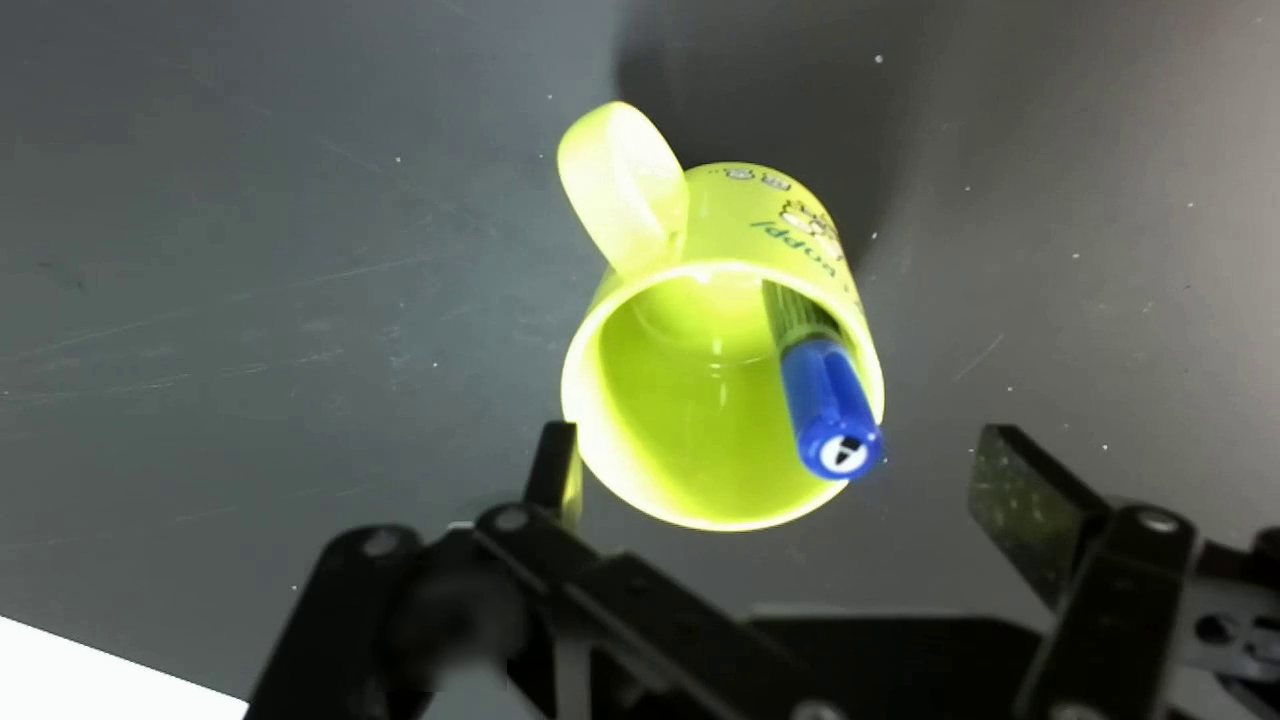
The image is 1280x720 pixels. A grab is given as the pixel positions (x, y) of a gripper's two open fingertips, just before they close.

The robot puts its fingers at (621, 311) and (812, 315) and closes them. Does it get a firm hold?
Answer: No

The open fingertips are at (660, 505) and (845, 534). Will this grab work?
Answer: No

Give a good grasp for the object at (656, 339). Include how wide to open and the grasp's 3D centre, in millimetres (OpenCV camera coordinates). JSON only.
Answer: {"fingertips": [[531, 302], [910, 324]], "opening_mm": 88, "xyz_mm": [17, -12, 171]}

